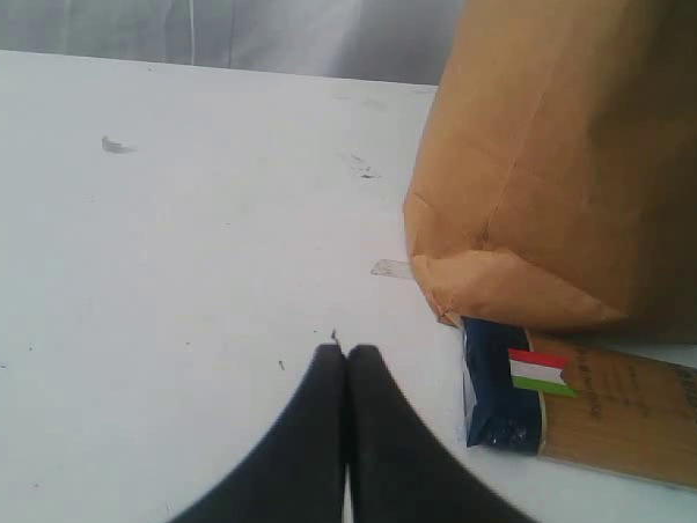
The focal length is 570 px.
Q: i need the depth for the spot at (617, 255)
A: 32.2 cm
Q: Compute the depth of the spot at (188, 146) in camera coordinates.
A: 51.9 cm
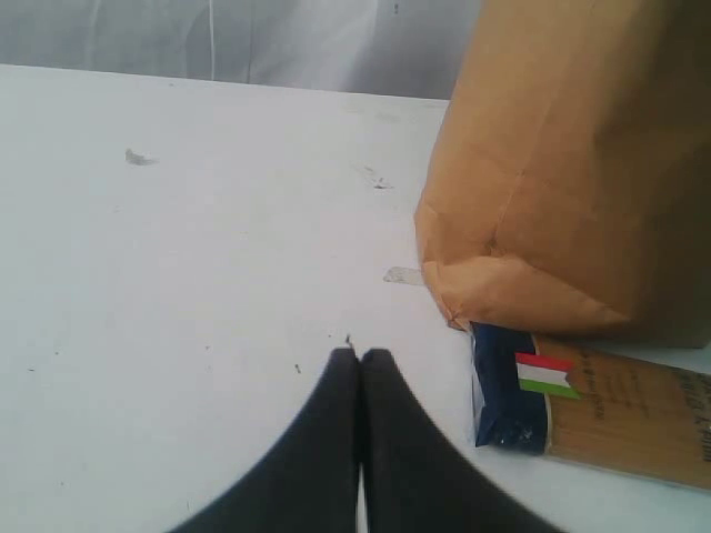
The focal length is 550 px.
Q: i need the depth for the spot at (318, 310)
A: 37.6 cm
Q: Compute the depth of the spot at (392, 199) in camera coordinates.
A: 52.5 cm
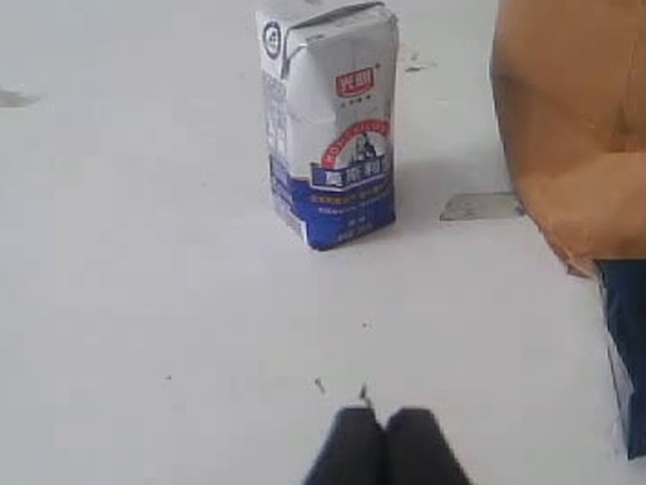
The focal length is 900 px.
Q: i need the depth for the spot at (347, 6)
A: 34.9 cm
Q: Compute the depth of the spot at (632, 2) in camera coordinates.
A: 30.1 cm
